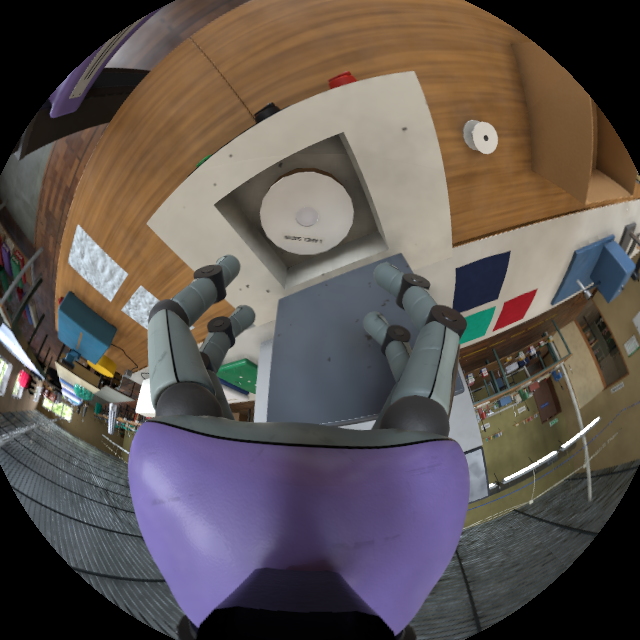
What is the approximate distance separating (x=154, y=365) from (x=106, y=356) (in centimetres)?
135.9

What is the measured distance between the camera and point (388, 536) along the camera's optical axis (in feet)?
0.06

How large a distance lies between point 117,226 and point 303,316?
0.48 m

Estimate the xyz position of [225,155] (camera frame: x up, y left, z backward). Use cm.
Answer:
(14.1, 8.1, -13.0)

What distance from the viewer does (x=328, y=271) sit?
24.6cm

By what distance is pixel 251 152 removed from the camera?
0.13m

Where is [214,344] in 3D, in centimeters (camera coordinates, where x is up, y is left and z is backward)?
(-1.4, 5.9, -10.8)

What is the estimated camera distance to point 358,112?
0.11 m

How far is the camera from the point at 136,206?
0.27 m

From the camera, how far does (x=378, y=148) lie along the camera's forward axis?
134 mm

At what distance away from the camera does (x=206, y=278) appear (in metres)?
0.09

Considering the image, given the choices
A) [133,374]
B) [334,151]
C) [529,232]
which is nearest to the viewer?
[334,151]

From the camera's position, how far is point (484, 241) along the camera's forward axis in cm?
38.1

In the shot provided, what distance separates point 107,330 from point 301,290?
82.5cm

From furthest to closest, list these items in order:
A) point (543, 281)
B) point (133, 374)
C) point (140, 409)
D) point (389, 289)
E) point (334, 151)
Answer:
point (133, 374)
point (140, 409)
point (543, 281)
point (334, 151)
point (389, 289)

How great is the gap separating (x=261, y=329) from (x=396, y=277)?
1.794ft

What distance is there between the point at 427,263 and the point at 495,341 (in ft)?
12.40

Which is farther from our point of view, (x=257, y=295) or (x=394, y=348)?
(x=257, y=295)

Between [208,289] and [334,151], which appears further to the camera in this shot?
[334,151]

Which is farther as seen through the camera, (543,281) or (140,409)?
(140,409)

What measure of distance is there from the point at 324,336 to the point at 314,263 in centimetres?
11.6

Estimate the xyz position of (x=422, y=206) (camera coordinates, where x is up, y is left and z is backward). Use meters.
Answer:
(0.116, -0.105, -0.178)

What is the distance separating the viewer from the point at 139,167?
209 millimetres
